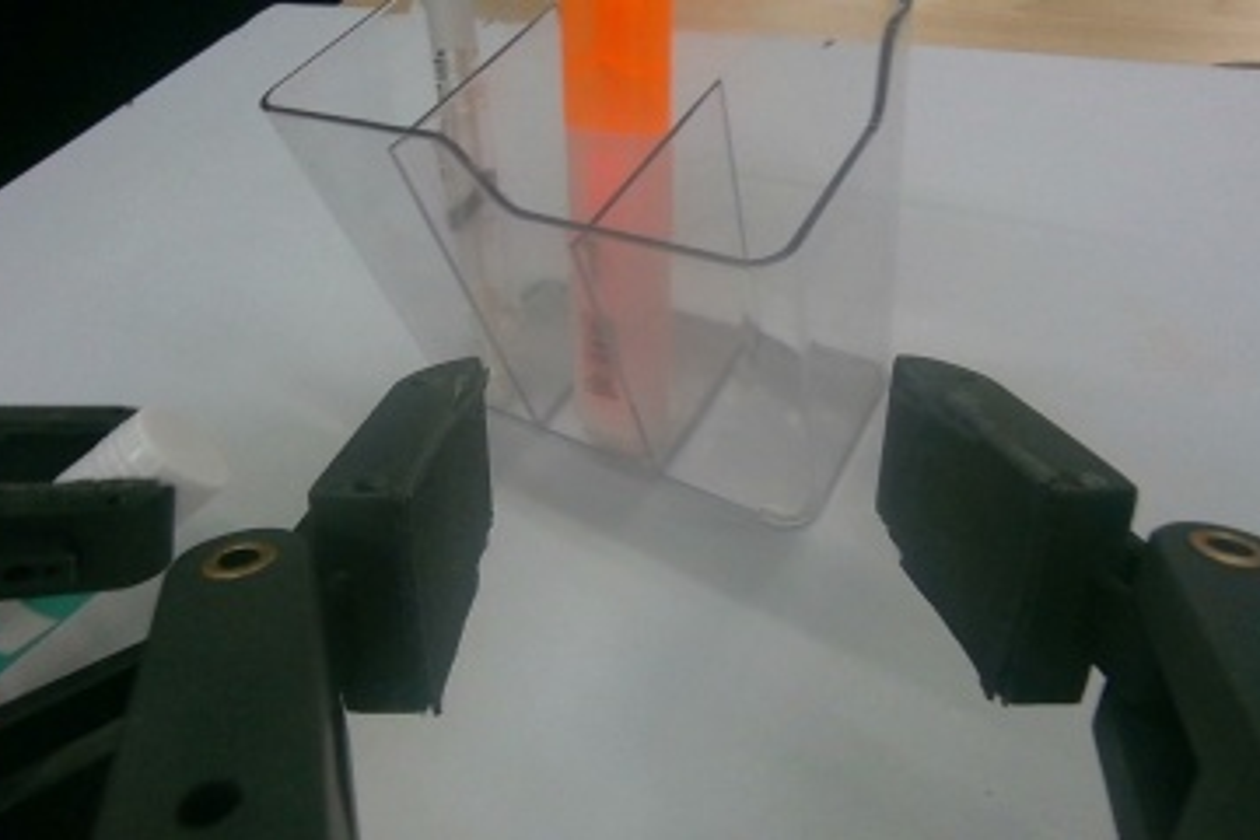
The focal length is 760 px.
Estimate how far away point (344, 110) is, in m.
0.184
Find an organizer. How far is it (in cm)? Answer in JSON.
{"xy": [652, 267], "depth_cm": 13.5}
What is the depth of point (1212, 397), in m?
0.186
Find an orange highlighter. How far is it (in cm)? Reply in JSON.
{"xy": [603, 110], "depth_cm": 16.3}
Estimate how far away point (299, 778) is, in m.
0.048
